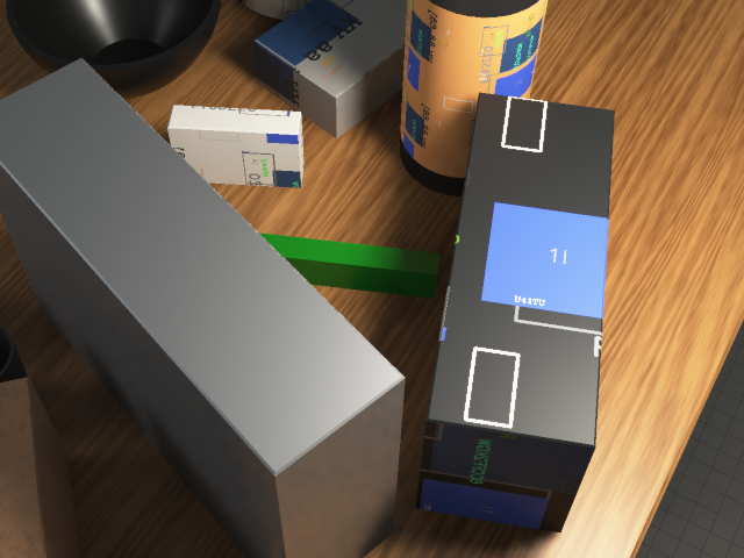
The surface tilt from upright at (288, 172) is 0°.
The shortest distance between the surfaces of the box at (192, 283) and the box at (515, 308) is 1.5 cm.
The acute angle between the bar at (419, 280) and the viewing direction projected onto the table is 84°.
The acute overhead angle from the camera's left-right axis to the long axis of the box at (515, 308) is 80°.
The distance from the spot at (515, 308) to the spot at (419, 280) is 9.7 cm.
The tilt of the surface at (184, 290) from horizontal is 0°.
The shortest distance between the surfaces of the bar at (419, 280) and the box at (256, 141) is 4.5 cm.
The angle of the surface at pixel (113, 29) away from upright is 45°.
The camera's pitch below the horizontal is 55°.
